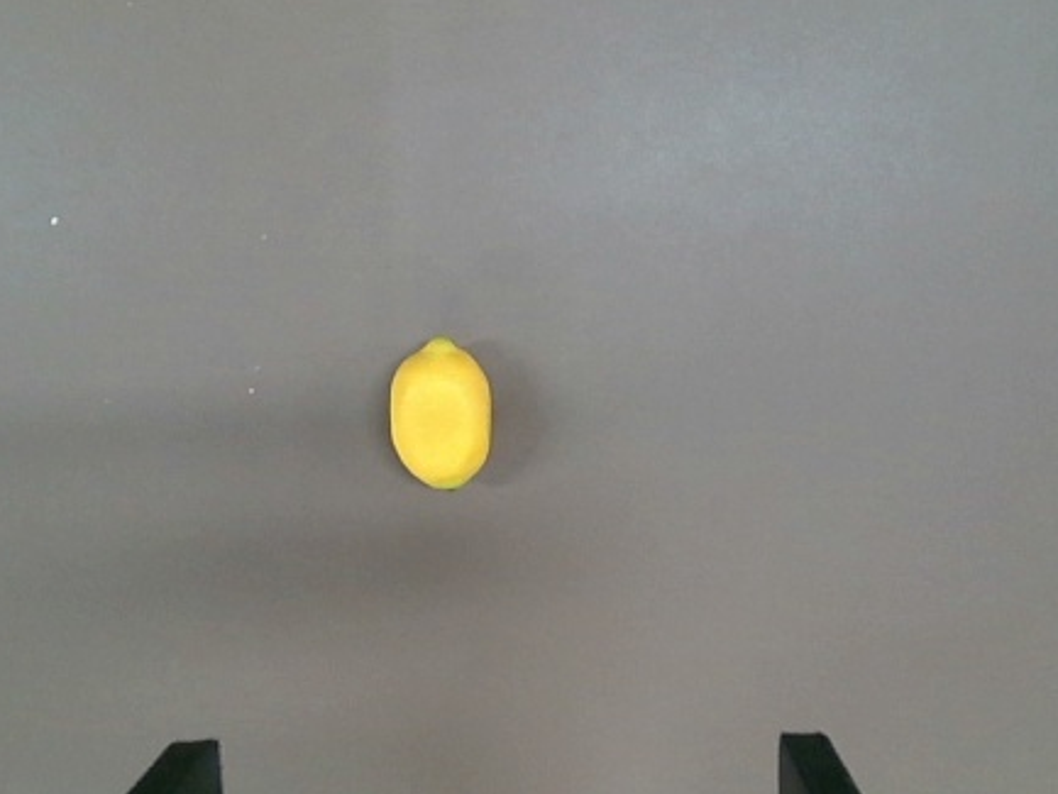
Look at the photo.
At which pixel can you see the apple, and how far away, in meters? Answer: I'd need a view that shows the apple, and this one doesn't.
